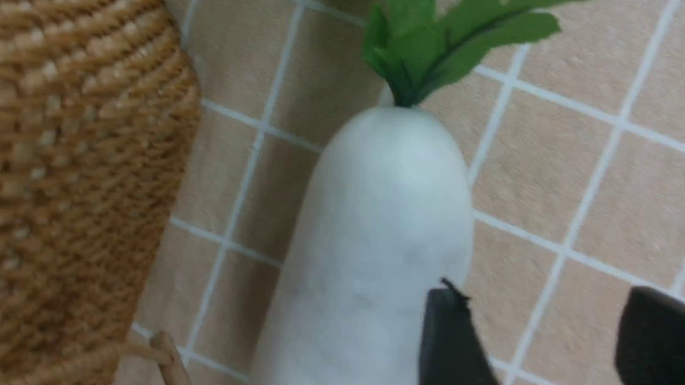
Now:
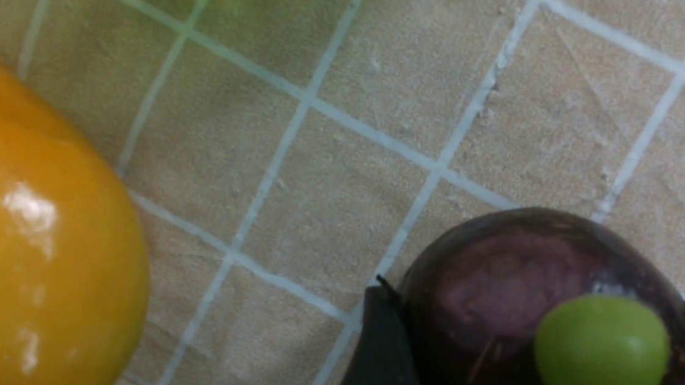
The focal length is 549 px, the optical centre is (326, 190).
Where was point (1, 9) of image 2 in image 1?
out of view
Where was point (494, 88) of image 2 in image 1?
out of view
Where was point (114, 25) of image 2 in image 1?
out of view
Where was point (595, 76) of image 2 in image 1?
out of view
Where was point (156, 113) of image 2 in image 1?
out of view
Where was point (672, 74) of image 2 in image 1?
out of view
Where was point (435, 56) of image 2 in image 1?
out of view
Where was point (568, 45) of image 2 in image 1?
out of view
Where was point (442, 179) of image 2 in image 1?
out of view
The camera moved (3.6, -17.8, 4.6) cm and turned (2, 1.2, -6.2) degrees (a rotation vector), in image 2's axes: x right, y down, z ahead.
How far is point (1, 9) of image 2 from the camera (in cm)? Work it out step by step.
In image 1: out of view, so can't triangulate
Estimated depth: about 16.0 cm
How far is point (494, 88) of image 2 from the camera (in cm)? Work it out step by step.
In image 1: out of view, so can't triangulate
Estimated depth: about 14.1 cm
